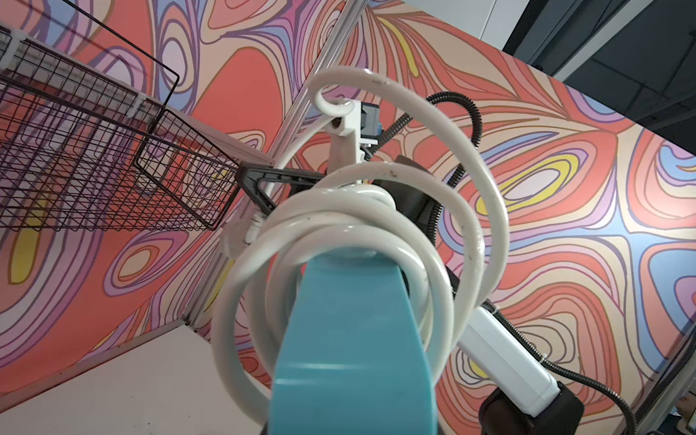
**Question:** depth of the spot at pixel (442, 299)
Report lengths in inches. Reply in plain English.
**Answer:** The depth of the spot at pixel (442, 299) is 3.9 inches.

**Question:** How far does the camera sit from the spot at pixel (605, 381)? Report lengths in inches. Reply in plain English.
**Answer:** In camera coordinates, the spot at pixel (605, 381) has a depth of 28.7 inches.

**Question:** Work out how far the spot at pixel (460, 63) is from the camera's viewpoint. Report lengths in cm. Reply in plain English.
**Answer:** The distance between the lens and the spot at pixel (460, 63) is 78.0 centimeters.

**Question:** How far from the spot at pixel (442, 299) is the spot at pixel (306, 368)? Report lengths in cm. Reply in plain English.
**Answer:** distance from the spot at pixel (306, 368) to the spot at pixel (442, 299) is roughly 5.3 centimeters

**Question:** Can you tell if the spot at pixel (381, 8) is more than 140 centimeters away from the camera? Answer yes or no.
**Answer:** No.

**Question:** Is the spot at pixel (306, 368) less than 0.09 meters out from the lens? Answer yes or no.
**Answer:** Yes.

